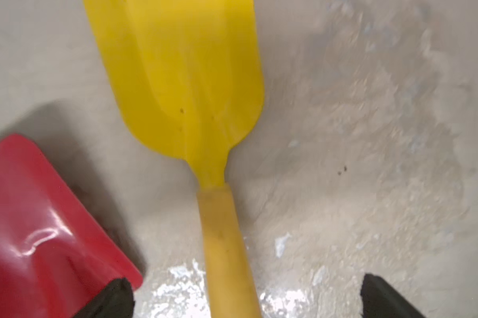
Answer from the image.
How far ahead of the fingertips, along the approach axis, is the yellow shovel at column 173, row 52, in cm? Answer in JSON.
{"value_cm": 8.1}

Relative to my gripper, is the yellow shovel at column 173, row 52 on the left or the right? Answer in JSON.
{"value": "left"}

